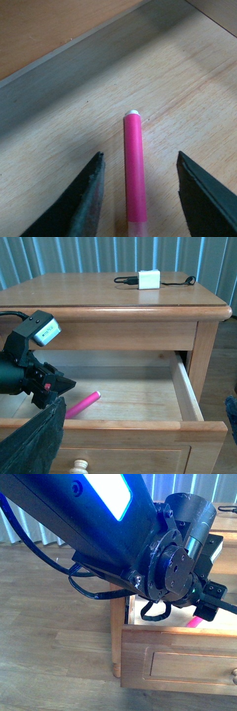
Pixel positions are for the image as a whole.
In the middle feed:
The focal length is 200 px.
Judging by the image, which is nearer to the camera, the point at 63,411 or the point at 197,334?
the point at 63,411

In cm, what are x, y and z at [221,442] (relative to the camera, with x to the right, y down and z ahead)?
(12.4, 10.6, 22.9)

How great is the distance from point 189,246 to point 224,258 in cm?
30.2

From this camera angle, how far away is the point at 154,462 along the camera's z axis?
0.26 m

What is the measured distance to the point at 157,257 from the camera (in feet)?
4.65

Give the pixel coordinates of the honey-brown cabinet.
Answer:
(91, 291)

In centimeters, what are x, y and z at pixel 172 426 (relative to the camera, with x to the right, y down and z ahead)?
(6.3, 8.4, 22.6)

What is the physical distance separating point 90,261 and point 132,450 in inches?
56.35

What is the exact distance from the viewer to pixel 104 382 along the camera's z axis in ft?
1.57

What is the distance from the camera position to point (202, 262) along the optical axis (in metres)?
1.43

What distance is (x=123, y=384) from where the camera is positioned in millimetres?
465

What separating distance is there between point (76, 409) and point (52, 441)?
0.31m

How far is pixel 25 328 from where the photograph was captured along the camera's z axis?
0.27 metres

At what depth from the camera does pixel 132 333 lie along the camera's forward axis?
36.5 centimetres

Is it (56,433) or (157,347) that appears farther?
(157,347)

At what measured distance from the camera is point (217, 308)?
32.3 centimetres

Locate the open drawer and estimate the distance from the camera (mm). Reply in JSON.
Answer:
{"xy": [185, 390], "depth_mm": 350}

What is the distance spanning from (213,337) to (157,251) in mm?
1265

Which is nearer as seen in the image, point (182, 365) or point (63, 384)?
point (63, 384)
